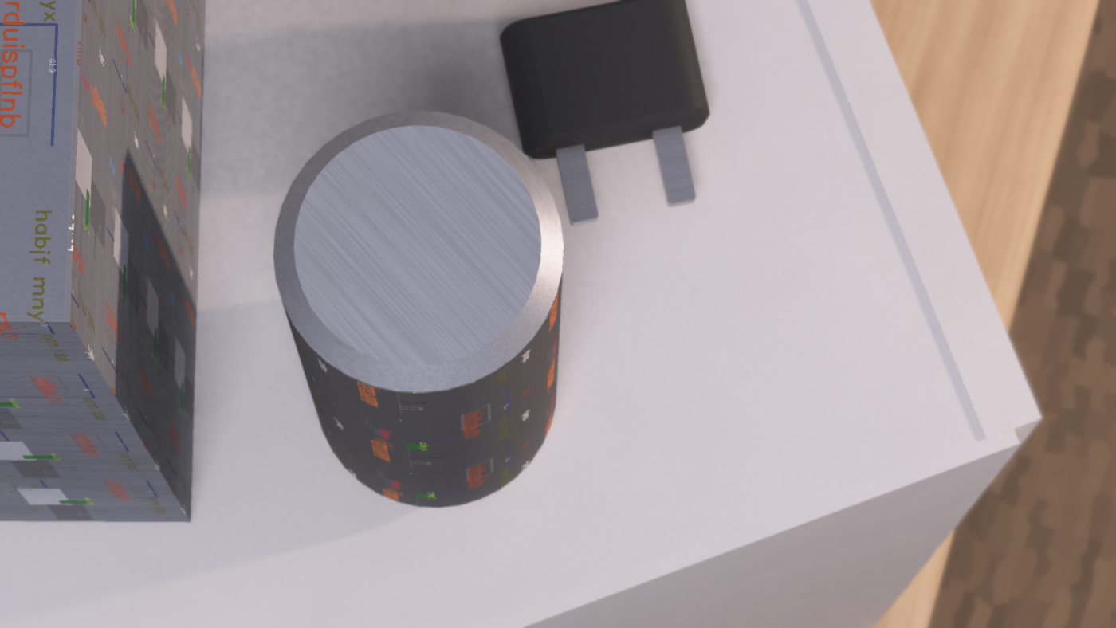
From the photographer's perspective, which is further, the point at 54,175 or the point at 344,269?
the point at 344,269

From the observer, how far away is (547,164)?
0.740 meters

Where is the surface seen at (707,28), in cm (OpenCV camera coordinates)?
(3.4, -6.5, 74.7)

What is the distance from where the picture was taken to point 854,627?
1003 mm

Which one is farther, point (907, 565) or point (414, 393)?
point (907, 565)

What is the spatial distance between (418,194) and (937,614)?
132.2 cm

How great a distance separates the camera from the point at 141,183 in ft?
2.048

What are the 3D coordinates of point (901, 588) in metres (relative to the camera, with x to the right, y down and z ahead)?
(0.098, 0.078, 0.941)

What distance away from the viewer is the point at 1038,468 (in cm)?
190.4

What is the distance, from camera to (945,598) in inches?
74.26

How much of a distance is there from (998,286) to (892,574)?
181mm

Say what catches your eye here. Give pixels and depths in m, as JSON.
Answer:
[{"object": "can", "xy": [425, 304], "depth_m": 0.595}]

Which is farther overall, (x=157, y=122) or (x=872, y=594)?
(x=872, y=594)

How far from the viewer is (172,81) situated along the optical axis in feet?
2.224

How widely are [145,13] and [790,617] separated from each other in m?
0.340

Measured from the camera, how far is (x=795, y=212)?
0.738m

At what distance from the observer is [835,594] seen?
891 mm

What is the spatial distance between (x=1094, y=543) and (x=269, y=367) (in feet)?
4.034
